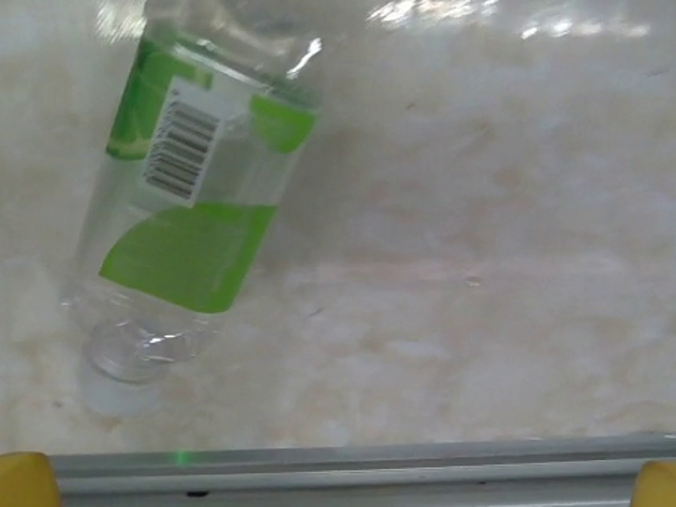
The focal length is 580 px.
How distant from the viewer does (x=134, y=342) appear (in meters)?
0.202

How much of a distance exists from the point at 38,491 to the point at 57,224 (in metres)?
0.164

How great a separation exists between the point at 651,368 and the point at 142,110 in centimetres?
24.9

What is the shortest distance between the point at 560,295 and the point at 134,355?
0.179 m

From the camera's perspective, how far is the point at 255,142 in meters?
0.164

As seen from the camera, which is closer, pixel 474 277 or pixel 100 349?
pixel 100 349

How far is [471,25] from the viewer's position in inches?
8.16

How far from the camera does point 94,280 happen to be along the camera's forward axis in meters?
0.184

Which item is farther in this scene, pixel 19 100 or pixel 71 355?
pixel 71 355

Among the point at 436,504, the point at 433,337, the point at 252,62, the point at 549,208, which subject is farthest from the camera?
the point at 436,504

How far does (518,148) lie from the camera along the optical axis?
22.6 cm

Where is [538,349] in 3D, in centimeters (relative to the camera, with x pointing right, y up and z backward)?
(9.2, -4.4, -26.3)

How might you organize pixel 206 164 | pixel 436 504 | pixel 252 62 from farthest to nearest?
1. pixel 436 504
2. pixel 252 62
3. pixel 206 164

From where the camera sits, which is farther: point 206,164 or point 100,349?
point 100,349

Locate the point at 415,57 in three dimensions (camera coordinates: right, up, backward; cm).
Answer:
(2.8, 7.1, -21.1)

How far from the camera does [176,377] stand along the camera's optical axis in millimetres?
262

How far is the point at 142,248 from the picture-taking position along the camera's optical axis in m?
0.175

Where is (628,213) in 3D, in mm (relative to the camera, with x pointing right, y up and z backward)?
(120, 17, -238)

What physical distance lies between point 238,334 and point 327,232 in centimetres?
6.2

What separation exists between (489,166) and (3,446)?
10.23 inches

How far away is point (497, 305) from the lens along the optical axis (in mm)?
253

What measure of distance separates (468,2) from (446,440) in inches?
7.77

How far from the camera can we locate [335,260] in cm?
24.1
